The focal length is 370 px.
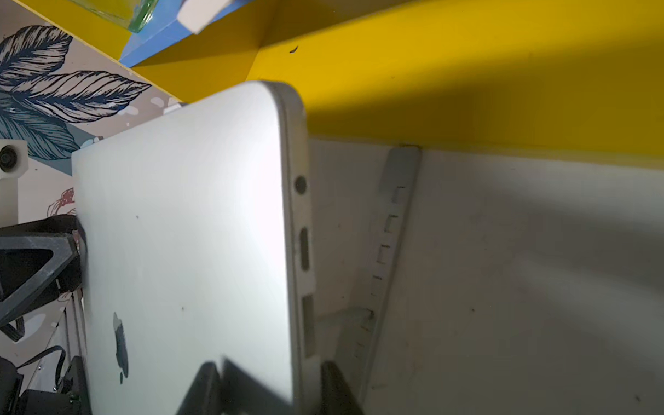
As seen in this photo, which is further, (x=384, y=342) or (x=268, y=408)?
(x=384, y=342)

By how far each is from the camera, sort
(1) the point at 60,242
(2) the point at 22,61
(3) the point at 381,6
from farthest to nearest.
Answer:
(2) the point at 22,61, (3) the point at 381,6, (1) the point at 60,242

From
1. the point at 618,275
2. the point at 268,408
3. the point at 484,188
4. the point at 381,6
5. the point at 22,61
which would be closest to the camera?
the point at 268,408

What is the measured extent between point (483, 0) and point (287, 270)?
217mm

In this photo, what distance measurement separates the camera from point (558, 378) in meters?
0.16

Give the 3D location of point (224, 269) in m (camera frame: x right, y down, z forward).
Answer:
(-0.028, 0.015, 0.092)

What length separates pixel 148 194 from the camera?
133 mm

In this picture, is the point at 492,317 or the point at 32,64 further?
the point at 32,64

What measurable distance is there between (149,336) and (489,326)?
0.473 ft

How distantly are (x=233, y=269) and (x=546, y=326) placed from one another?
0.438 ft

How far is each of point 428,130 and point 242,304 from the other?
172 mm

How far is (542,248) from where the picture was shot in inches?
6.90

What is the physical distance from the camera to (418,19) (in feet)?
0.84

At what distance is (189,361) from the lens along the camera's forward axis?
115 millimetres

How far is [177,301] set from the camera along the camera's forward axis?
118 millimetres

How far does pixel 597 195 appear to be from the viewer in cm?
16.9

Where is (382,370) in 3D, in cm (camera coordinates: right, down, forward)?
(2.3, 7.6, 20.3)

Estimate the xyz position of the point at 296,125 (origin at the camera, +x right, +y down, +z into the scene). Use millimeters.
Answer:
(-7, -15, 72)

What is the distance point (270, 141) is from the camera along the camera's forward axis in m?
0.07

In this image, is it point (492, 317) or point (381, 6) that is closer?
point (492, 317)

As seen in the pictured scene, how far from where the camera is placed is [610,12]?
17.8 centimetres

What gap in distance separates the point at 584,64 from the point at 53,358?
2.555 ft

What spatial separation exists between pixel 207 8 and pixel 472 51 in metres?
0.17
